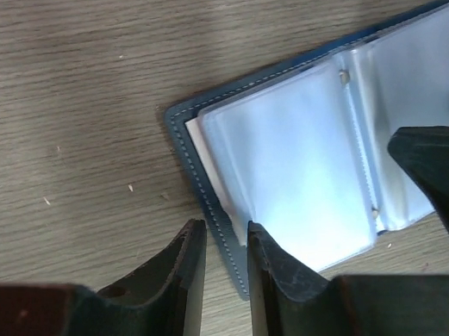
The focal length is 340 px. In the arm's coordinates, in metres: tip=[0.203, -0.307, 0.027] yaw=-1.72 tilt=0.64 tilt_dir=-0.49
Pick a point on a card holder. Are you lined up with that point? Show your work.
Card holder: pixel (301, 152)
Spot straight below the gripper: (220, 222)
Error right in the image ≈ 0.036 m
Error up in the image ≈ 0.033 m
Image right, in the arm's axes = (cos(yaw), sin(yaw)) = (cos(-1.72), sin(-1.72)) = (-0.149, -0.989)
Image up, in the arm's axes = (-sin(yaw), cos(yaw)) = (0.989, -0.149)
Move = error right × image right + error up × image up = 0.036 × (-0.149, -0.989) + 0.033 × (0.989, -0.149) = (0.027, -0.041) m
Target = tip + move = (0.203, -0.307) + (0.027, -0.041) = (0.230, -0.348) m
Distance to move = √(0.027² + (-0.041)²) = 0.049 m
Lined up (within 0.02 m)? 0.049 ≥ 0.02, so no
